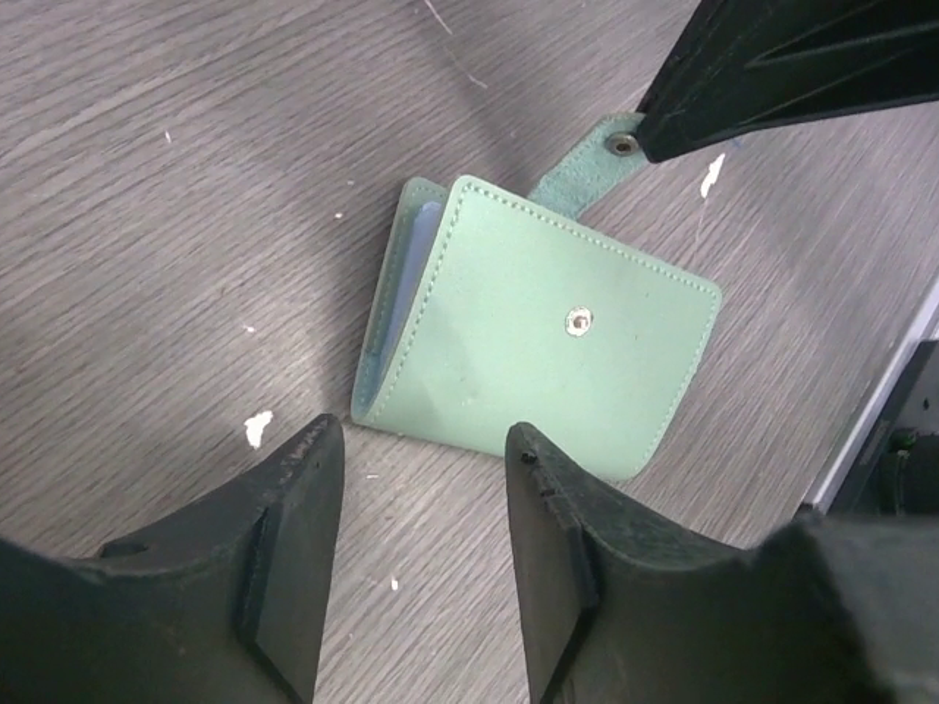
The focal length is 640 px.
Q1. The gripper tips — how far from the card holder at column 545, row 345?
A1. 2.0 in

